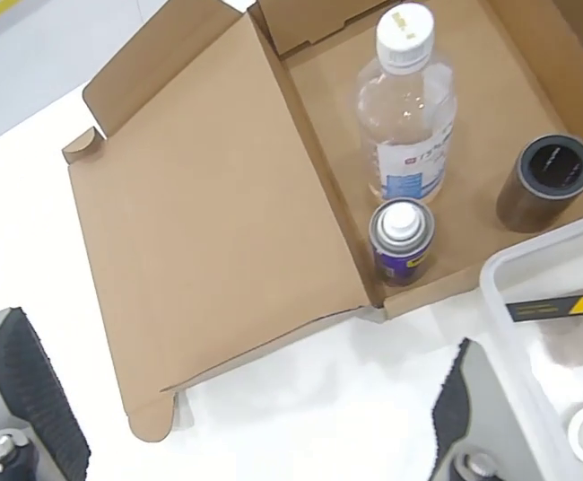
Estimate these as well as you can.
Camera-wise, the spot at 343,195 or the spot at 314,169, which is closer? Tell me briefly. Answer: the spot at 314,169
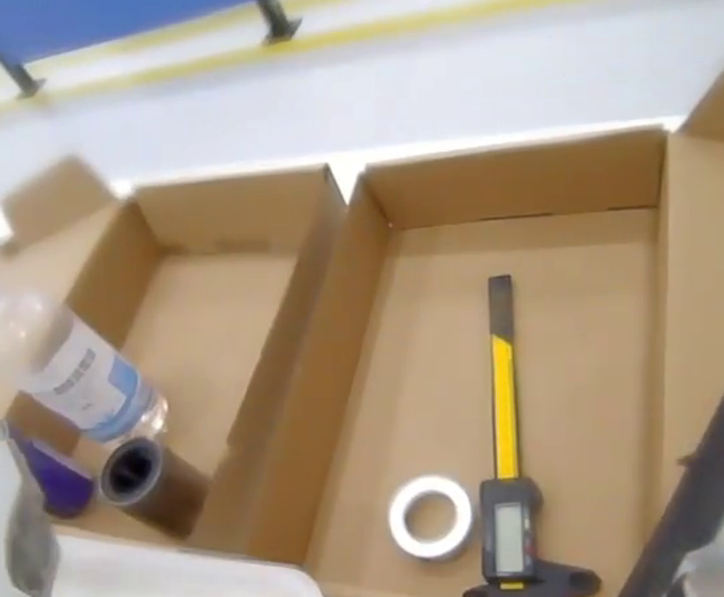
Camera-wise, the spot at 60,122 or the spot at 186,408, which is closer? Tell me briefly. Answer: the spot at 186,408
